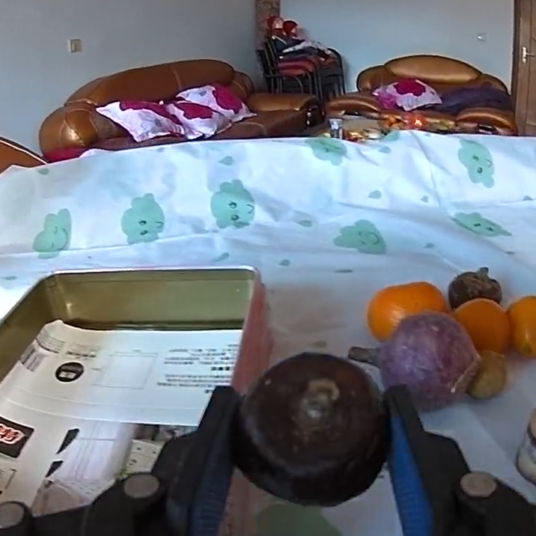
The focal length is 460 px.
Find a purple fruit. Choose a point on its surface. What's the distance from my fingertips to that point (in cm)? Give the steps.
Where the fingertips would meet: at (309, 402), depth ≈ 13.1 cm
Purple fruit: at (429, 359), depth ≈ 19.8 cm
Forward = object depth - fingertip depth = 19.8 - 13.1 = 6.7 cm
Right of the fingertips ≈ 5.3 cm
Down from the fingertips ≈ -0.1 cm
Total distance = sqrt(forward^2 + right^2 + down^2) = sqrt(6.7^2 + 5.3^2 + (-0.1)^2) = 8.5 cm
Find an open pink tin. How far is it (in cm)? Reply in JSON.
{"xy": [249, 348], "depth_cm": 21.3}
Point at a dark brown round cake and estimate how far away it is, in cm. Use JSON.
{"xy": [313, 439], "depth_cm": 9.9}
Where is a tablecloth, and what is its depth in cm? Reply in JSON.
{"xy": [399, 213], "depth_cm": 44.5}
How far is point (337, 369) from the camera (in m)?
0.110
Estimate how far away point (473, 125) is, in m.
3.218
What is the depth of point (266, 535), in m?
0.163
